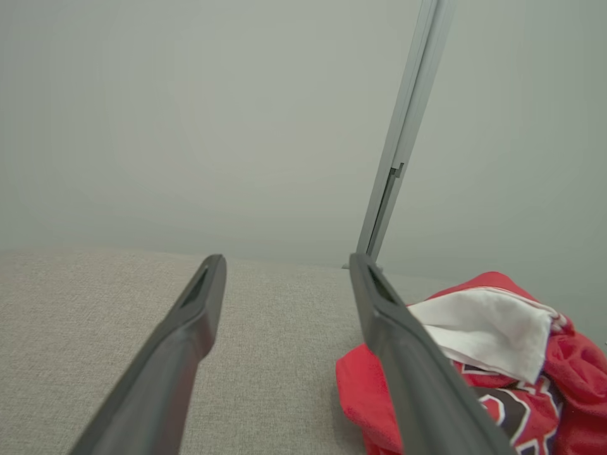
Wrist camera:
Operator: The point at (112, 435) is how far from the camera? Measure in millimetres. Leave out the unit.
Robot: 52
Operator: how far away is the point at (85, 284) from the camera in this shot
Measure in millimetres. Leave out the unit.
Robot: 331
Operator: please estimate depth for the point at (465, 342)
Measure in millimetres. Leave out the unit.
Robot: 222
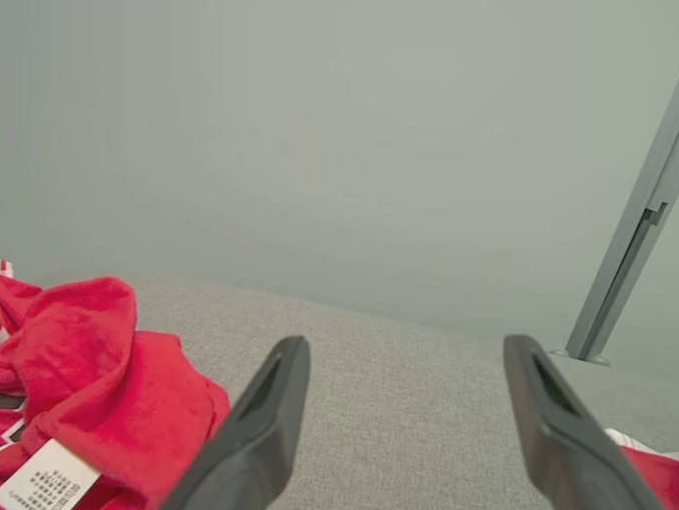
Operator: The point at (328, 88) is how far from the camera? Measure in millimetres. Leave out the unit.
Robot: 641
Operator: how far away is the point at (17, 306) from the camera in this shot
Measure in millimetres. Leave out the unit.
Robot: 318
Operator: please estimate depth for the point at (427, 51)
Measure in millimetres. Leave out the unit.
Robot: 610
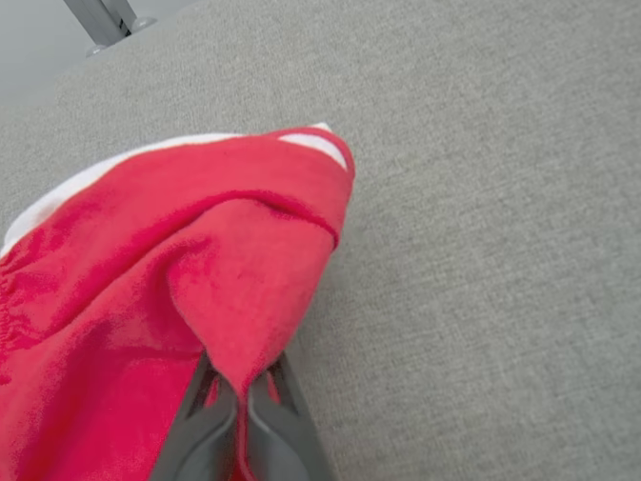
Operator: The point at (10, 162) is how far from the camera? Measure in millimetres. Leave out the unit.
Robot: 269
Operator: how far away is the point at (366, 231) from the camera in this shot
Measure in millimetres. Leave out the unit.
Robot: 182
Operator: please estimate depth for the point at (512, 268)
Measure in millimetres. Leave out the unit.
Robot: 165
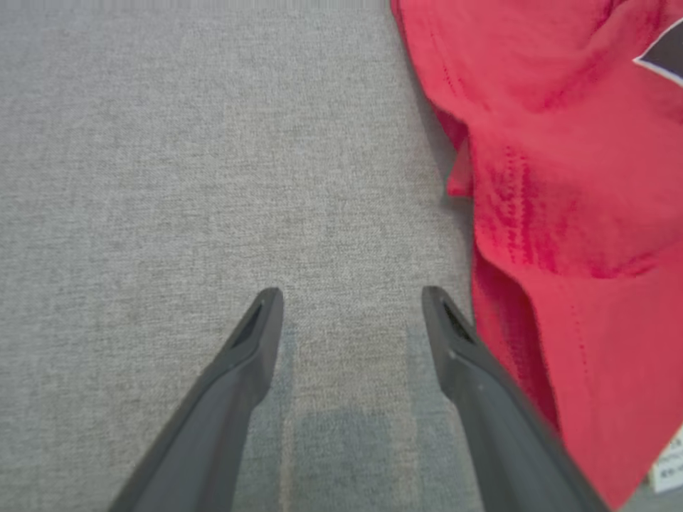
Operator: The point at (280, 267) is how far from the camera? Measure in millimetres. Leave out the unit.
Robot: 128
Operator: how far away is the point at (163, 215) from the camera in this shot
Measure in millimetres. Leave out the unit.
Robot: 134
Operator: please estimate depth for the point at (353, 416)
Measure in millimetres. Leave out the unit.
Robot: 115
